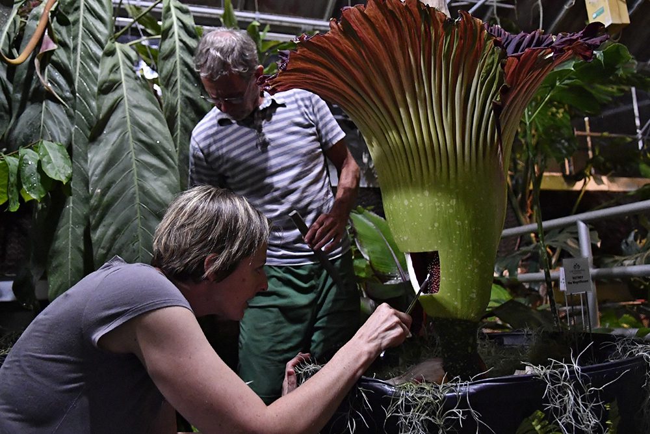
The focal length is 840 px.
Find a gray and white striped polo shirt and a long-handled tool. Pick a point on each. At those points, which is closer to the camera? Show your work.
Gray and white striped polo shirt: pixel (273, 164), depth ≈ 234.1 cm
Long-handled tool: pixel (413, 304), depth ≈ 185.9 cm
Compare the depths: 185.9 < 234.1
Closer to the camera: long-handled tool
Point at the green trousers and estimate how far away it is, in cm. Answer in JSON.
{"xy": [296, 321], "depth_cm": 224.7}
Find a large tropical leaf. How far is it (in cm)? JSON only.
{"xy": [127, 161], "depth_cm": 281.7}
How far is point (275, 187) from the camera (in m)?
2.333
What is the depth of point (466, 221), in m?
1.815
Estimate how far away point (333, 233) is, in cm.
220.6
